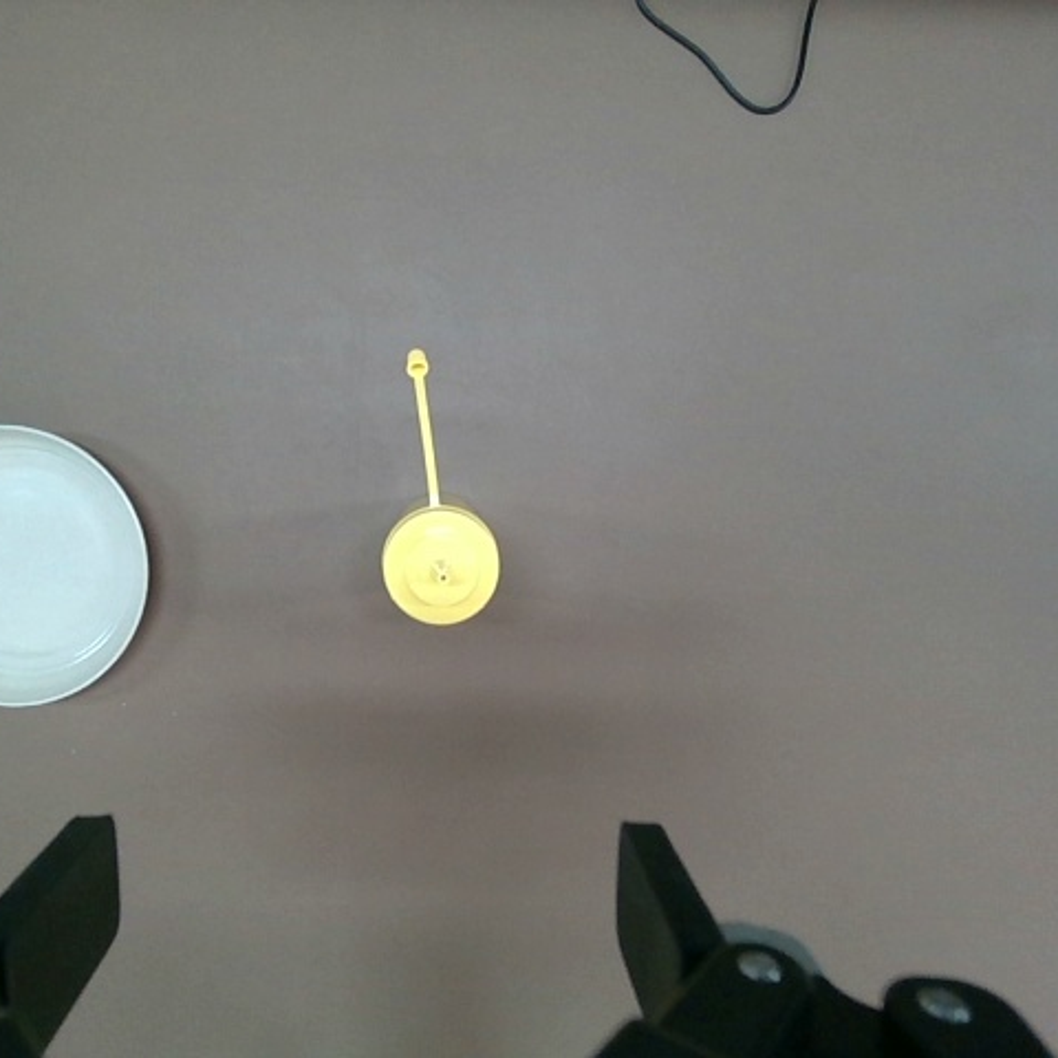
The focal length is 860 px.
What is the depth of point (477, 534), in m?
0.447
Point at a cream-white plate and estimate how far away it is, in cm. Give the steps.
Position in the image: (7, 541)
Edge pixels: (7, 426), (7, 704)
Apparent span = 704 − 426 = 278 px
Actual span ≈ 19.7 cm
Distance from the camera = focal length × actual span ÷ apparent span = 860 × 19.7 ÷ 278 = 60.9 cm
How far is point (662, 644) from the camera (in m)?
0.620
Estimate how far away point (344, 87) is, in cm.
58.4
